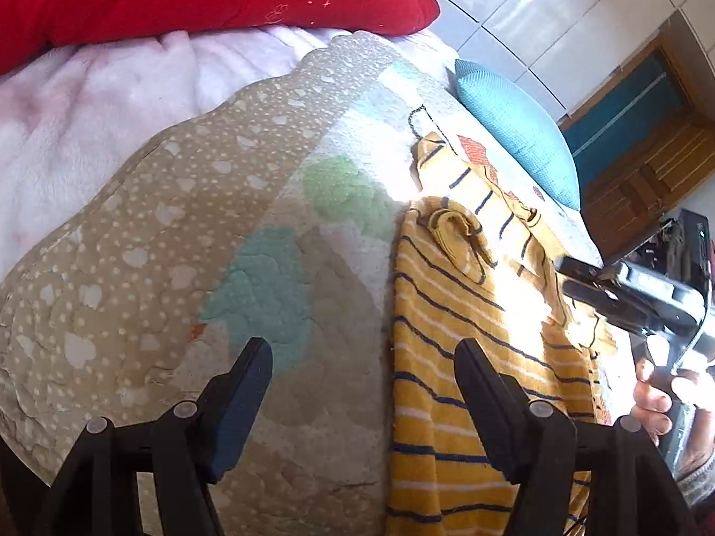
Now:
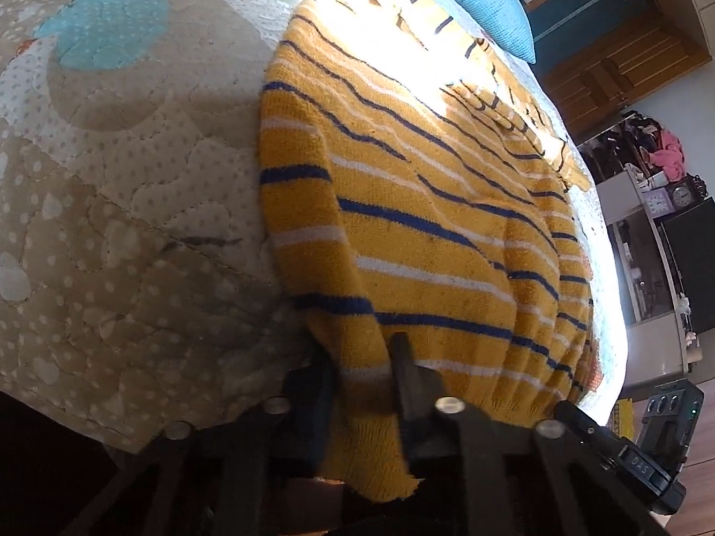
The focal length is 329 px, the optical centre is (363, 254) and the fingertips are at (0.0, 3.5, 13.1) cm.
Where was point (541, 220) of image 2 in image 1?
[564, 410]
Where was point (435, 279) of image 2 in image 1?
[481, 486]
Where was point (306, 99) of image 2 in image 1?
[419, 384]
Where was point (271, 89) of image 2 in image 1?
[398, 380]
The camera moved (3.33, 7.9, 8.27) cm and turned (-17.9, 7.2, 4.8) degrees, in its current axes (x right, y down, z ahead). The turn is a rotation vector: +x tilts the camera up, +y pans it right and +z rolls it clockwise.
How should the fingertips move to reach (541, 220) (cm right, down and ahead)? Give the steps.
In image 1: (564, 410)
Lens distortion: too large to triangulate
Estimated depth ≈ 22.5 cm
Right of the camera ≈ 13.6 cm
Down from the camera ≈ -2.6 cm
From the fingertips = (right, down, depth) - fingertips = (13.6, -2.6, 22.5) - (0.0, 3.5, 13.1) = (13.6, -6.1, 9.4) cm
Between the fingers? no
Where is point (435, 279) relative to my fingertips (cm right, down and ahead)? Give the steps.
In image 1: (481, 486)
Lens distortion: too large to triangulate
Estimated depth ≈ 13.3 cm
Right of the camera = (x - centre x) * depth / focal length = (435 - 363) * 13.3 / 329 = 2.9 cm
Down from the camera = (y - centre y) * depth / focal length = (279 - 254) * 13.3 / 329 = 1.0 cm
From the fingertips = (right, down, depth) - fingertips = (2.9, 1.0, 13.3) - (0.0, 3.5, 13.1) = (2.9, -2.5, 0.2) cm
Between the fingers? no
